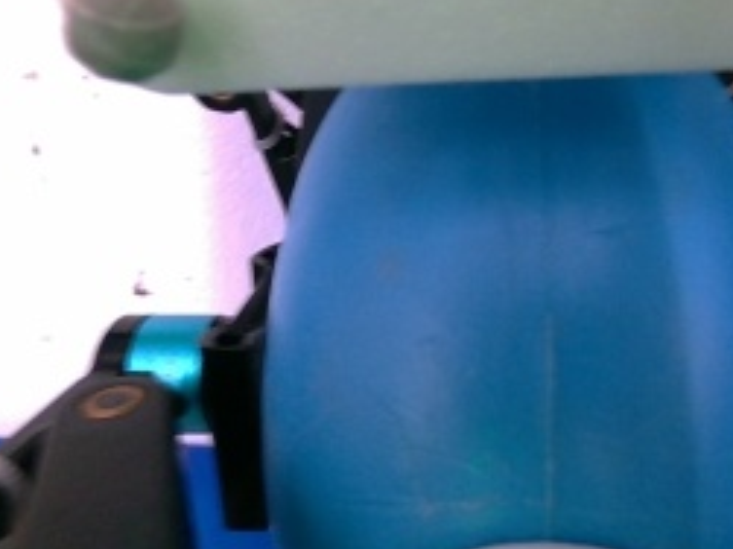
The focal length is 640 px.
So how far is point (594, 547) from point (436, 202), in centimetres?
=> 4 cm
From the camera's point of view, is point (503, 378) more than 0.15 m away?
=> No
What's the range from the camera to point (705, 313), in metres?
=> 0.06 m
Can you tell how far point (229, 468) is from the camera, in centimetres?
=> 9 cm
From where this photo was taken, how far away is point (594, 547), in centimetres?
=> 6 cm
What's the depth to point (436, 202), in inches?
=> 3 in
